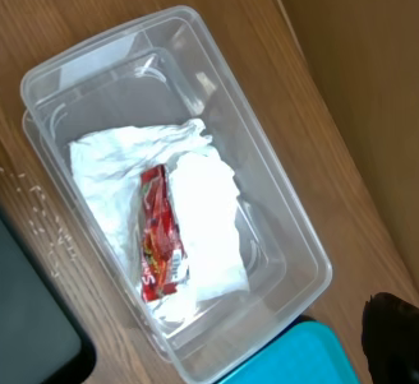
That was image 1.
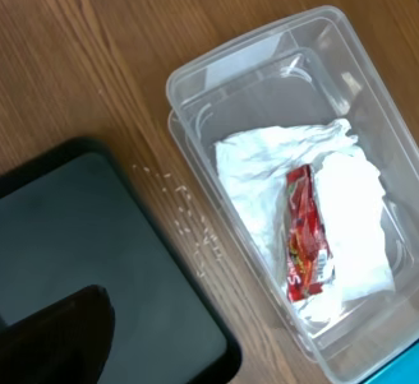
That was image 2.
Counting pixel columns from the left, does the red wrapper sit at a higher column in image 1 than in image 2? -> No.
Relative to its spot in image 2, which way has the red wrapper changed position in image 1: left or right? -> Left.
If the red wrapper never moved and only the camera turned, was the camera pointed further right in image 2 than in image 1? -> No.
